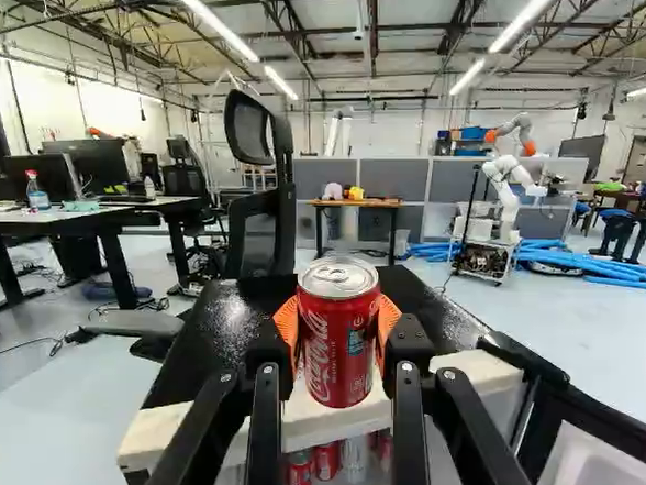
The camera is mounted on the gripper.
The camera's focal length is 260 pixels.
[request] need distance the small wooden table at (359, 204) to the red can at (342, 333)
Tell me briefly.
[reply] ~2.68 m
[request] When you look at this picture and think about how far things are from the camera, which would you say is nearer, the red can at (342, 333) or the small wooden table at (359, 204)? Tell me briefly.
[reply] Pretty sure it's the red can.
[request] How long would a straight line from the point at (429, 176) to the point at (399, 223) be? Tell me briefly.
[reply] My estimate is 0.66 m.
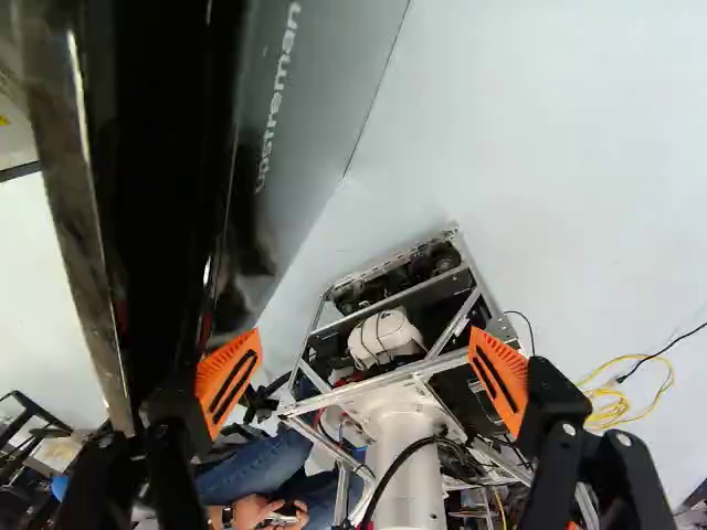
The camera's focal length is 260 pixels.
[request] need distance the point at (626, 232) to the point at (270, 381)
Tell me briefly.
[reply] ~1.73 m
[request] When you look at this picture and think about how far things are from the camera, which would you say is nearer, the point at (404, 327) or the point at (626, 232)? Tell me briefly.
[reply] Pretty sure it's the point at (404, 327).
[request] How long would a straight line from the point at (558, 286) to the point at (600, 129) be? Tell me briefly.
[reply] My estimate is 0.54 m.
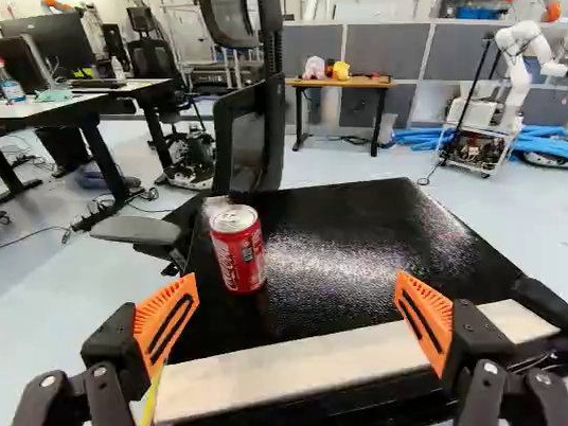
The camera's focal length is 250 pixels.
[request] need distance the office chair at (248, 130) to the point at (388, 122)
Tell me briefly.
[reply] ~2.67 m
[request] When you look at this picture and think about how far things are from the camera, which would you say is nearer, the red drink can at (236, 247) or the point at (388, 122)? Tell me briefly.
[reply] Pretty sure it's the red drink can at (236, 247).
[request] How long would a straight line from the red drink can at (236, 247) to the point at (227, 338) be? Tell me briefly.
[reply] My estimate is 0.10 m.
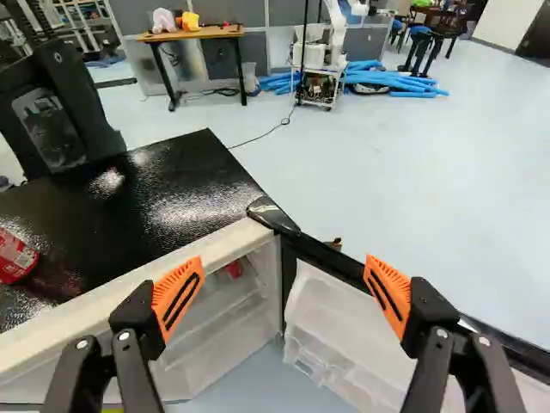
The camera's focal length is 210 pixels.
[request] need distance the wooden table at (193, 33) to the point at (355, 140)
Tell me briefly.
[reply] ~1.97 m
[request] When you look at this picture and think about how far things are from the camera, which would you say is nearer, the point at (117, 108) or the point at (260, 386)? Tell me briefly.
[reply] Pretty sure it's the point at (260, 386).
[request] How long would a straight line from the point at (229, 31) to the point at (138, 31) be? Tell me briefly.
[reply] My estimate is 1.13 m.
